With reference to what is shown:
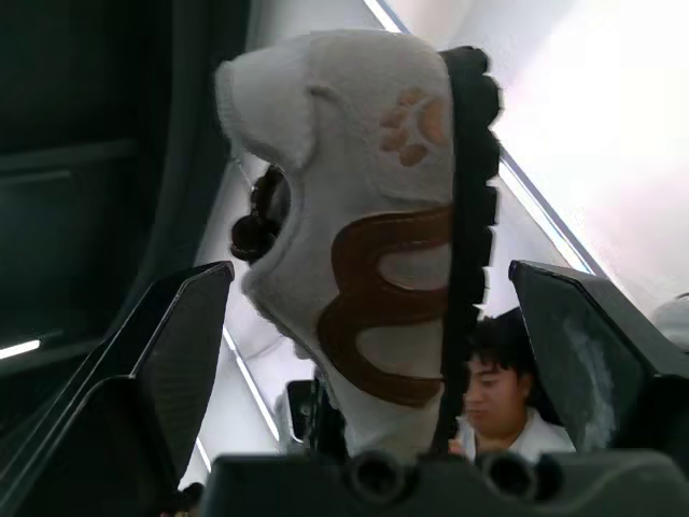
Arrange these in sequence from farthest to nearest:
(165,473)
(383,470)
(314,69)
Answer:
(314,69), (165,473), (383,470)

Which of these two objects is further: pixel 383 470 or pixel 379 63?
pixel 379 63

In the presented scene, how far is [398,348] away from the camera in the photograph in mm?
117

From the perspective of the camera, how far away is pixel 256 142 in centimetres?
10.3

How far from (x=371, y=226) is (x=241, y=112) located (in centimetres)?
4.3

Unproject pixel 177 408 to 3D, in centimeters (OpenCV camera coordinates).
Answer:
(-2.9, 2.7, 7.2)

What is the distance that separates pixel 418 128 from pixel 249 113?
0.041 metres

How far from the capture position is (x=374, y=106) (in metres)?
0.100

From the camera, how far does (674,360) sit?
6.1 centimetres

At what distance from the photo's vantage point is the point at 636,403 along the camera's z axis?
6.2 cm

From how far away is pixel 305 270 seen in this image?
11.1 cm

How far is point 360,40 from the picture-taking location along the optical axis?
99 millimetres

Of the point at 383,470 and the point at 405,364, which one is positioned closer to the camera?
the point at 383,470

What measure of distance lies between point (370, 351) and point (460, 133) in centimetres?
6.3

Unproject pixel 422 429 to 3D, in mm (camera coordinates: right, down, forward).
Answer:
(24, 52, 124)

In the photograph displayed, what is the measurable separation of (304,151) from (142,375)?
0.205 ft

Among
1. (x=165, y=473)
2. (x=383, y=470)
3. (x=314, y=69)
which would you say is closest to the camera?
(x=383, y=470)

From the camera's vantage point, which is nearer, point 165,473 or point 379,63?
point 165,473

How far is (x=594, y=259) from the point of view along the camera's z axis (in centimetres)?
92.3

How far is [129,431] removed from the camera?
2.57 inches

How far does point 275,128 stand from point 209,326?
49mm

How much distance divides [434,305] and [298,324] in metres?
0.038

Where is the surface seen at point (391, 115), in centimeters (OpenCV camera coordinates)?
(1.2, -3.4, 10.1)
